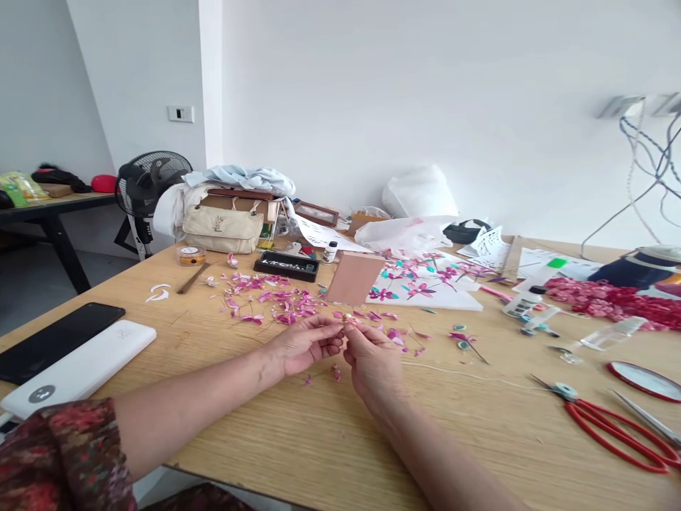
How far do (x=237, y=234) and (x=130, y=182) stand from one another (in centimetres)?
57.7

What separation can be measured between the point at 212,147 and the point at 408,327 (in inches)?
47.40

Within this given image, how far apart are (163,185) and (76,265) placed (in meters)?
0.757

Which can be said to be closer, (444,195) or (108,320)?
(108,320)

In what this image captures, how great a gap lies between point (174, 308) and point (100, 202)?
3.573 ft

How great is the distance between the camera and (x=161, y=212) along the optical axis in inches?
22.80

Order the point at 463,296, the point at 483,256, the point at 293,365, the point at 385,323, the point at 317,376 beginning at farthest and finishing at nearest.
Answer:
the point at 483,256
the point at 463,296
the point at 385,323
the point at 317,376
the point at 293,365

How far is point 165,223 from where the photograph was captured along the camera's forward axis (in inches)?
23.22

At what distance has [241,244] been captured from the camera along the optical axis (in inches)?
22.88

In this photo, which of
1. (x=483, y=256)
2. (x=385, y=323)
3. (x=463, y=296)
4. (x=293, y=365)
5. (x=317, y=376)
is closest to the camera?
(x=293, y=365)

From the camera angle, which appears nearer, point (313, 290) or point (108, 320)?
point (108, 320)

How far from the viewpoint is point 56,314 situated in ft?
0.809

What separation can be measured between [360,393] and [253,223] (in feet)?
1.690

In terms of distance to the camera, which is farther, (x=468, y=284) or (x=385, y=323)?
(x=468, y=284)

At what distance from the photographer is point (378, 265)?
1.481ft

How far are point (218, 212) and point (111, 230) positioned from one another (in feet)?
5.888

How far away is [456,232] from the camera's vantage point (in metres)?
1.200

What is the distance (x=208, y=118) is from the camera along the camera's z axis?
2.702 feet

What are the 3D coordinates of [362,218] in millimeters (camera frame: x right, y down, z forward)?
(74, -189, 929)

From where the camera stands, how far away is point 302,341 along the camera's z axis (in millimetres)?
285

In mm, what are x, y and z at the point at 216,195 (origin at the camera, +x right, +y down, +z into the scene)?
(-378, -252, 615)

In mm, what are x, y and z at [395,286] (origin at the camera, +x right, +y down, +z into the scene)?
(112, 92, 561)

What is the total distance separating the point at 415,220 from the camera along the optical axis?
2.834 ft
